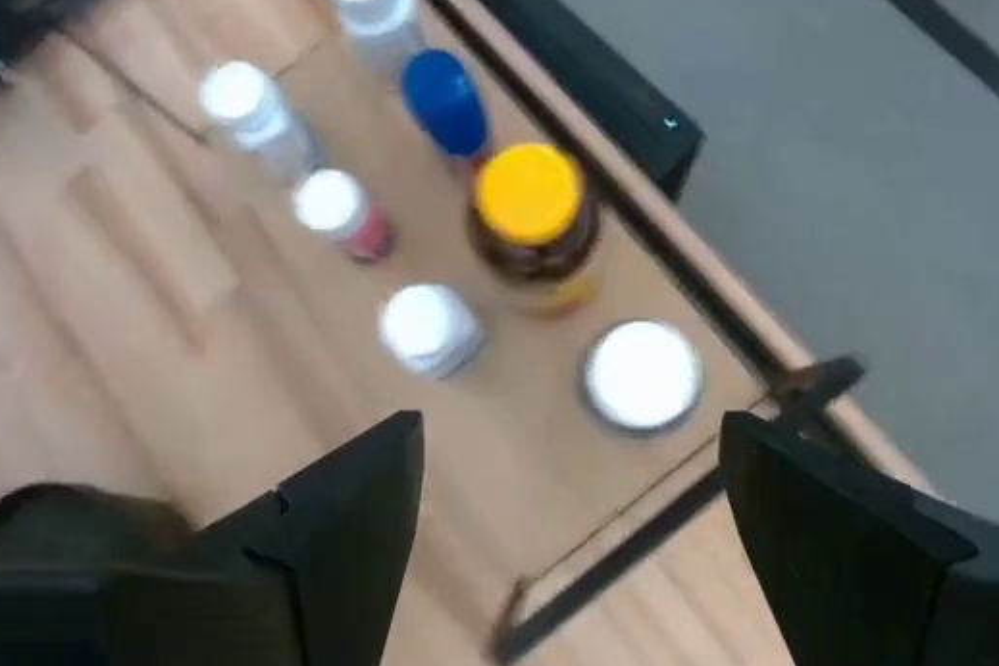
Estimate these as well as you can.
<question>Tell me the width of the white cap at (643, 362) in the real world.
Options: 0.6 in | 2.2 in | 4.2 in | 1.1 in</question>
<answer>2.2 in</answer>
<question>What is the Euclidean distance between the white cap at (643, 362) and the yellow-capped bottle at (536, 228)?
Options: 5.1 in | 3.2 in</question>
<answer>3.2 in</answer>
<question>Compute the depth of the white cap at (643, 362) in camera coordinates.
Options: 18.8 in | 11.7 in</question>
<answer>11.7 in</answer>
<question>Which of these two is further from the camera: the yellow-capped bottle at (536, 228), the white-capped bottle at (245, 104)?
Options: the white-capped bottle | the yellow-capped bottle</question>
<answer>the white-capped bottle</answer>
